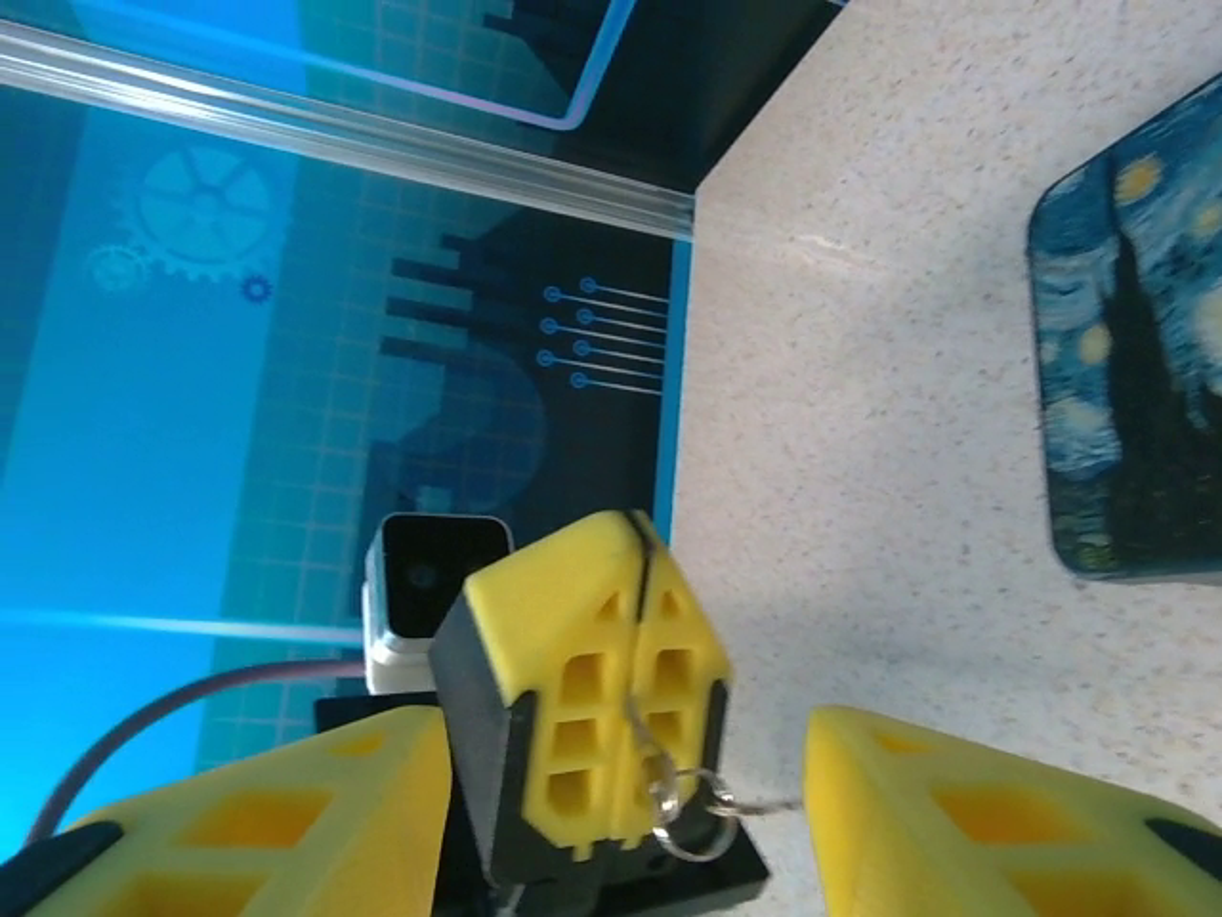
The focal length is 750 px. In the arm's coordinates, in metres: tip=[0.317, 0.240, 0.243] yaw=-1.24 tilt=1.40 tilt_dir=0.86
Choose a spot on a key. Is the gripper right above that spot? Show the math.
Key: pixel (682, 791)
Where the gripper would land: right of the image
Gap right in the image ~ -0.059 m
Gap up in the image ~ 0.004 m
Image right, in the arm's axes = (cos(yaw), sin(yaw)) = (cos(-1.24), sin(-1.24)) = (0.325, -0.946)
Image up, in the arm's axes = (-sin(yaw), cos(yaw)) = (0.946, 0.325)
Move = gap right * image right + gap up * image up = -0.059 * (0.325, -0.946) + 0.004 * (0.946, 0.325) = (-0.015, 0.057) m
Goal = tip + move = (0.317, 0.240) + (-0.015, 0.057) = (0.302, 0.297) m
Length of the move = sqrt((-0.015)**2 + 0.057**2) = 0.059 m
Lined up (within 0.02 m)? 0.059 >= 0.02, so no
